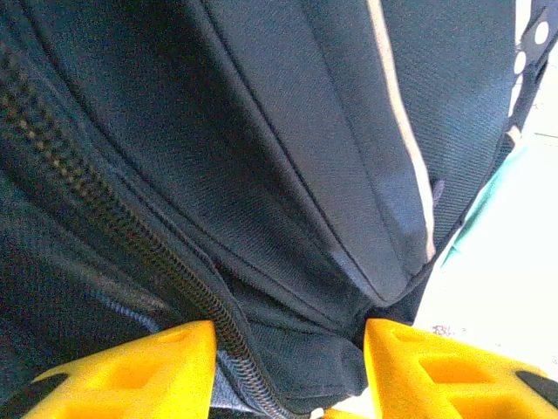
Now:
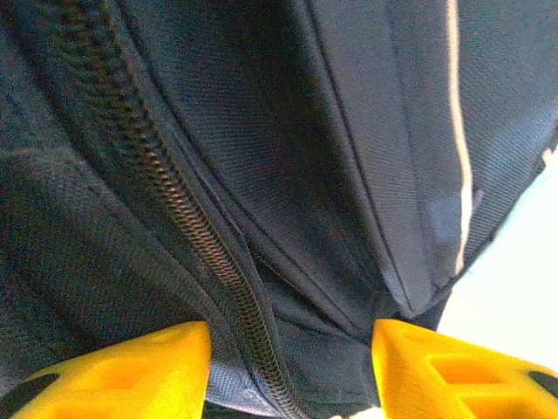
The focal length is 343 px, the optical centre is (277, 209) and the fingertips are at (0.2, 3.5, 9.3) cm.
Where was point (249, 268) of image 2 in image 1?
[215, 282]
